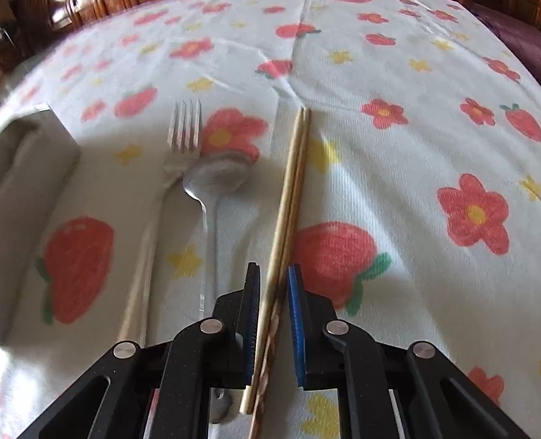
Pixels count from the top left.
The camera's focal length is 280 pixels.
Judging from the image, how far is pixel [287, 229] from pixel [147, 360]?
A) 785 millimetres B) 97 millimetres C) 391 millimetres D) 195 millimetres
B
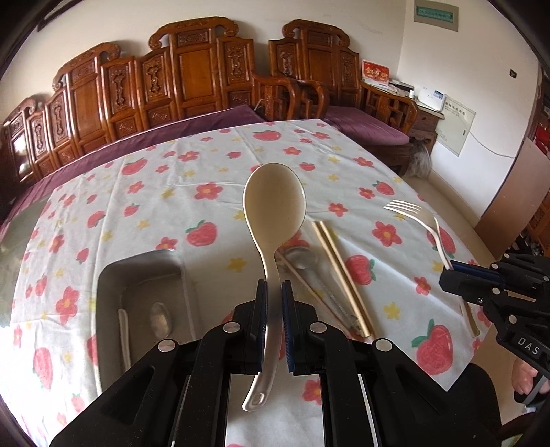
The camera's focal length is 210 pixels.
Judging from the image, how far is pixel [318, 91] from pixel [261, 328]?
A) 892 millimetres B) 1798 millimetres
A
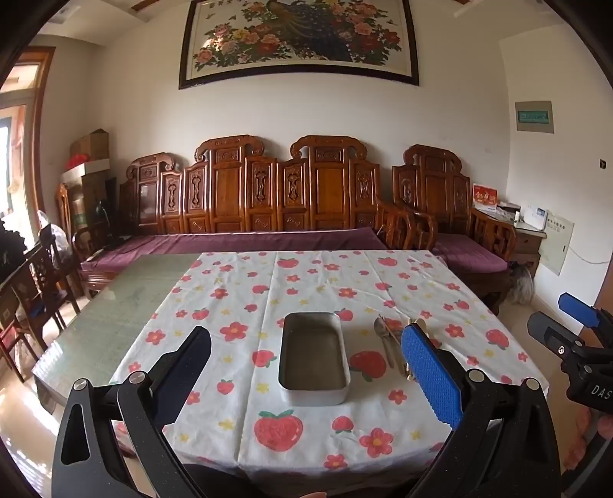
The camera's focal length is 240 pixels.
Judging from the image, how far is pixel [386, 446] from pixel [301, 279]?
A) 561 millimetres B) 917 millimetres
A
